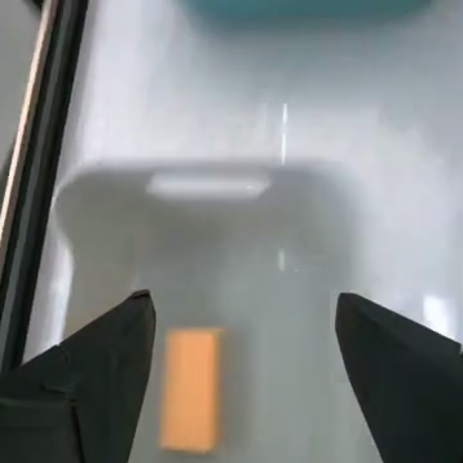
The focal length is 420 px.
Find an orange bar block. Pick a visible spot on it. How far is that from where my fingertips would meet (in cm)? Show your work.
Where the fingertips would meet: at (248, 310), depth ≈ 11.0 cm
Orange bar block: at (193, 367), depth ≈ 23.0 cm
Forward = object depth - fingertip depth = 23.0 - 11.0 = 12.0 cm
Right of the fingertips ≈ -1.9 cm
Down from the fingertips ≈ 5.3 cm
Total distance = sqrt(forward^2 + right^2 + down^2) = sqrt(12.0^2 + (-1.9)^2 + 5.3^2) = 13.3 cm
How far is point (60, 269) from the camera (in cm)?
28.2
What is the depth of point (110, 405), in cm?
7.2
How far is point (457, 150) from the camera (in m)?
0.240
